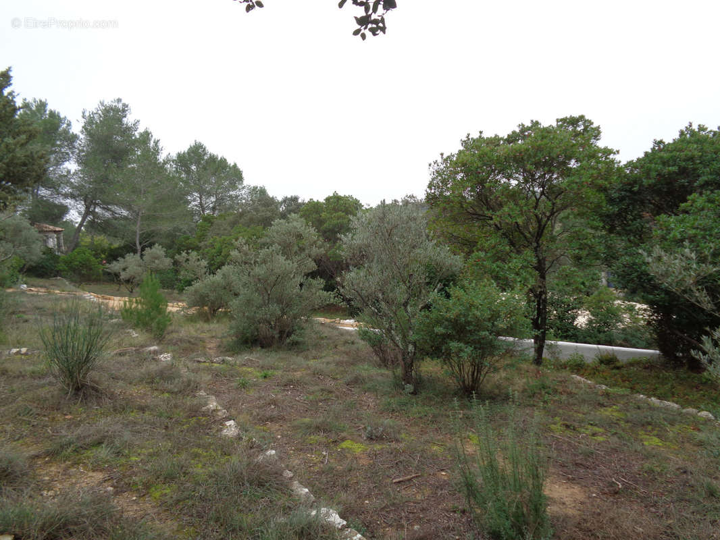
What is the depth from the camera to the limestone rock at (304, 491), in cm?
265.4
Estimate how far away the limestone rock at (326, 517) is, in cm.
232.8
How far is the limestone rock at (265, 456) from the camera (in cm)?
312.1
